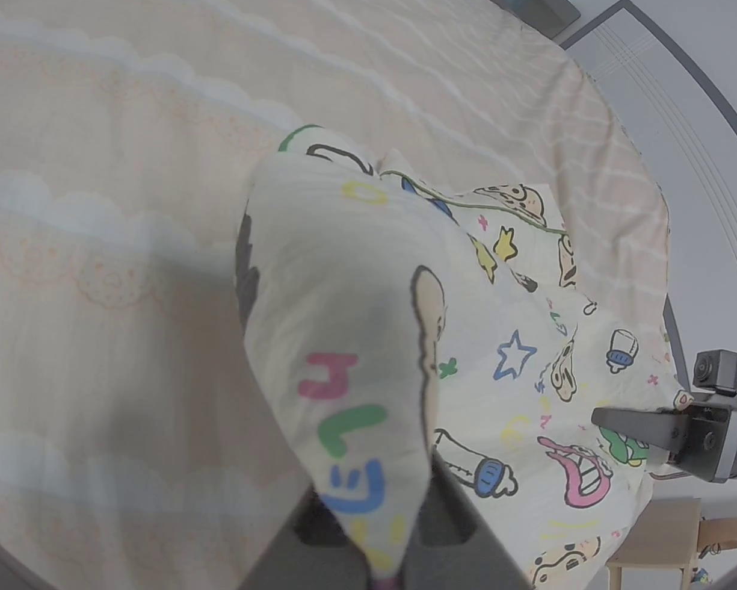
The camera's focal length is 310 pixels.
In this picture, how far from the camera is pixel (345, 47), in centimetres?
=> It's roughly 18.2 centimetres from the lens.
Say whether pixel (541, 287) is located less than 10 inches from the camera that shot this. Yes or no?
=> Yes
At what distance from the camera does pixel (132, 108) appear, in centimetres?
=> Approximately 9.4 centimetres.
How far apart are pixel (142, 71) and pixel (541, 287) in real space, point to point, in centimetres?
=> 22.5 centimetres
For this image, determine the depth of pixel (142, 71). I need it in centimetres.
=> 9.9 centimetres from the camera.
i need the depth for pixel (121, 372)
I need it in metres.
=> Depth: 0.078 metres.
